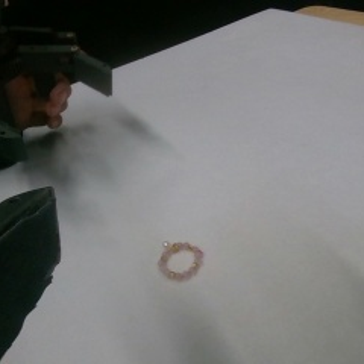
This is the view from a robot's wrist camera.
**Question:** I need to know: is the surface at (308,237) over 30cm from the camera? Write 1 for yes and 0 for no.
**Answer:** 0

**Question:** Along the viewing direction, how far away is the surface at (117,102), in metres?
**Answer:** 0.399m

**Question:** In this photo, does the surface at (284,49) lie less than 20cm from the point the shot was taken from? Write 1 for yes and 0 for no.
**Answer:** 0

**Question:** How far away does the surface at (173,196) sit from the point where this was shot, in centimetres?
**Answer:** 25.6cm

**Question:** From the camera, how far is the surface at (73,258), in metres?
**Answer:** 0.229m

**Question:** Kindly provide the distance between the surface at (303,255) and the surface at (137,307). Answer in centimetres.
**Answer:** 10.3cm

